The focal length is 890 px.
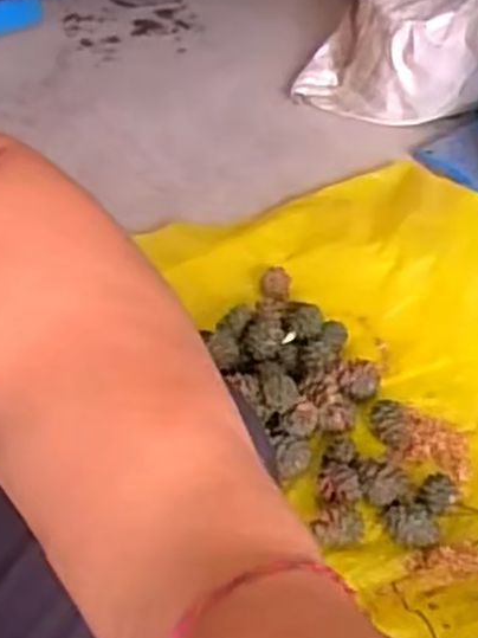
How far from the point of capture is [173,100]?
1.514 meters

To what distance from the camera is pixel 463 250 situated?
1124 mm

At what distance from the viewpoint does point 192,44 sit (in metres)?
1.605

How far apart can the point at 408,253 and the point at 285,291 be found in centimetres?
16.8

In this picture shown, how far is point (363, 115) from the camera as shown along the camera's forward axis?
142.5cm

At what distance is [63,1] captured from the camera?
167.4cm

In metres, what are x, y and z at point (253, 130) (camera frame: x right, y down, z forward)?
(0.024, -0.297, 1.396)

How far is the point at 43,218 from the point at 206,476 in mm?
130

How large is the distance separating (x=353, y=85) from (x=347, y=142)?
102 millimetres

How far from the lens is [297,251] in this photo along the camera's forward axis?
1178 millimetres

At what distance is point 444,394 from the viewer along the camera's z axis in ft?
3.289

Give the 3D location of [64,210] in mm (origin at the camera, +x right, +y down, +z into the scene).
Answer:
(-62, -39, 321)

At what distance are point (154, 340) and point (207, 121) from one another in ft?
4.022

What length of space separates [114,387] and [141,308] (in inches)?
1.60

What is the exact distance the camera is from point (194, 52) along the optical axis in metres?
1.566

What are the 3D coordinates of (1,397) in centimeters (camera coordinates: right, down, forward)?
(-7.1, 2.3, 27.3)

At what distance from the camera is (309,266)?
3.805 ft
